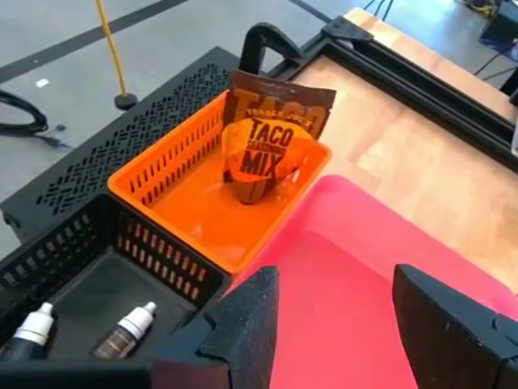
(1) Please find the distance between the slotted orange basket near (171, 196) and the gripper's fingertips.
A) 169 mm
B) 251 mm
Solution: B
